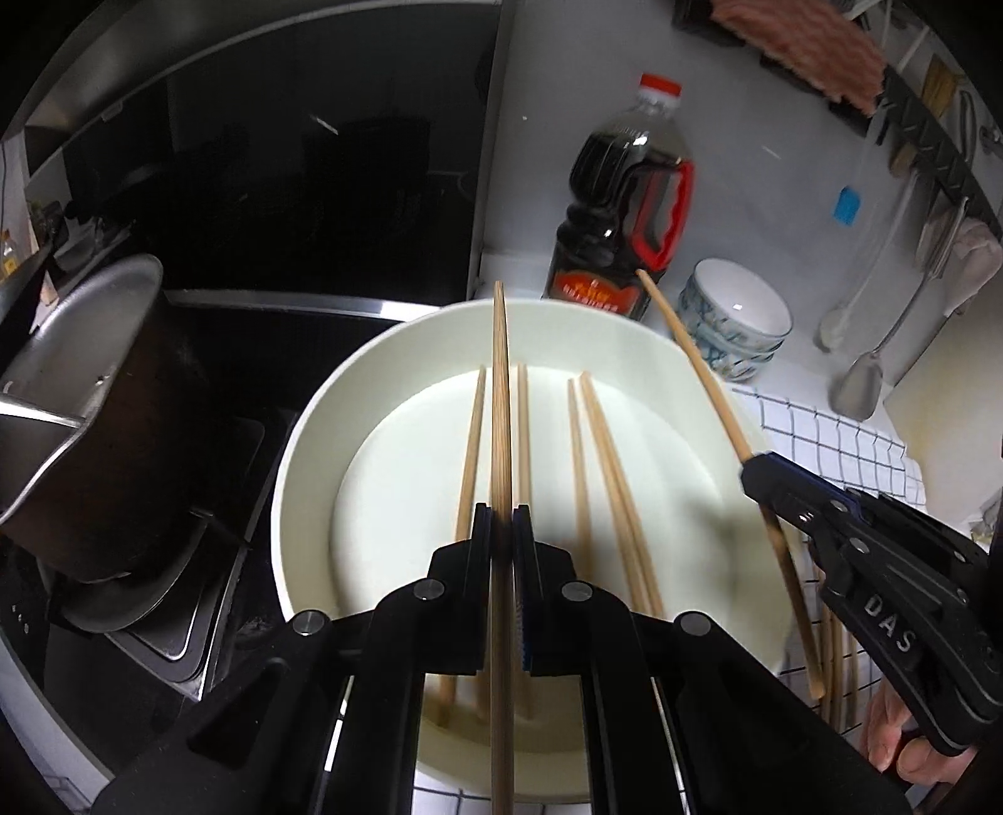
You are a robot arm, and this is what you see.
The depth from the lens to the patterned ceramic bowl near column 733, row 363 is 31cm.
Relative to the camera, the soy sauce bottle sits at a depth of 23cm.
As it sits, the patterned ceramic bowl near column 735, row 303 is 7cm tall.
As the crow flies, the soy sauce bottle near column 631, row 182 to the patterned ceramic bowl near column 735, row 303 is 19cm.
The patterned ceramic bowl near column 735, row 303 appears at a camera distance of 33cm.
